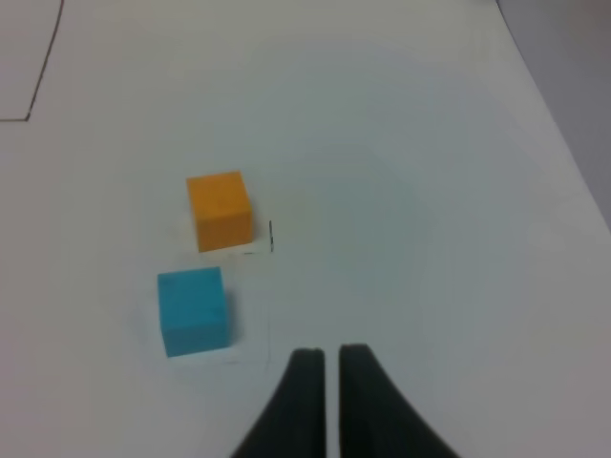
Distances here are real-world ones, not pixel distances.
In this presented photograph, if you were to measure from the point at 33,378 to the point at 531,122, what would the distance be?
46.5cm

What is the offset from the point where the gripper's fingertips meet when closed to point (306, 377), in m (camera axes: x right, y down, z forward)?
(-0.004, -0.005, -0.019)

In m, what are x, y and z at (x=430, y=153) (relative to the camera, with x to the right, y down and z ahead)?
(0.113, -0.071, 0.511)

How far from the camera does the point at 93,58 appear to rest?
0.567m

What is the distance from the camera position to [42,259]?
1.368 ft

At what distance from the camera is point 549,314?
0.411 metres

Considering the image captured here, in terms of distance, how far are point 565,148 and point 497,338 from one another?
22.2 centimetres

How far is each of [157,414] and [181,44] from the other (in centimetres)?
38.9

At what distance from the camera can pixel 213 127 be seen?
1.692ft

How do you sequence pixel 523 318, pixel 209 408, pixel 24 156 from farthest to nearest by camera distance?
pixel 24 156 > pixel 523 318 > pixel 209 408

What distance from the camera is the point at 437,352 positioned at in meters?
0.387

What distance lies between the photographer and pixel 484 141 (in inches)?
20.64

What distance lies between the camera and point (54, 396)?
0.354m

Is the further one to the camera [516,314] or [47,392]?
[516,314]

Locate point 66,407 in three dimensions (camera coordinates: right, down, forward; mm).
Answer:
(-143, 106, 350)

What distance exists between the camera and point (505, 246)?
448mm

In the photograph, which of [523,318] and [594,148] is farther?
[594,148]

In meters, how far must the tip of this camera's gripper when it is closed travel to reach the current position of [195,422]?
0.254

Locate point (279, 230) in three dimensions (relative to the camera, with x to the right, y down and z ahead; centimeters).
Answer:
(-1.9, -0.2, 44.7)

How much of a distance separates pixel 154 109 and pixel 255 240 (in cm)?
17.8

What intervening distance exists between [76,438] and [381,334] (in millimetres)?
200

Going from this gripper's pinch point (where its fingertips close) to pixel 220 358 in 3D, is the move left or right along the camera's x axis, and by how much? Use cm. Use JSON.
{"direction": "left", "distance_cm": 5.9}

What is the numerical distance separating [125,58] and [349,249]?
31.0cm

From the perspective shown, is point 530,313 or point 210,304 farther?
point 530,313

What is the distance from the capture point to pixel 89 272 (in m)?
0.413

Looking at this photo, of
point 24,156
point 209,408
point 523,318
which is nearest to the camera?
point 209,408

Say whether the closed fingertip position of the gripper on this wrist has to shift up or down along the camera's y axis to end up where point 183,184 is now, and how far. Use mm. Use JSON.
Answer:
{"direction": "up", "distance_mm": 70}
